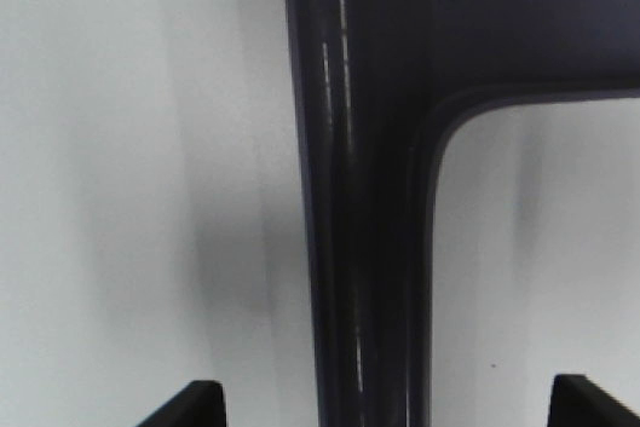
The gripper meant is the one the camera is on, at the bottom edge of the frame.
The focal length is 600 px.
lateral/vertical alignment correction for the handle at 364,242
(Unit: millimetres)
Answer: left: 5 mm, then up: 23 mm
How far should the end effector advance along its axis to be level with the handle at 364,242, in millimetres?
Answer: 44 mm
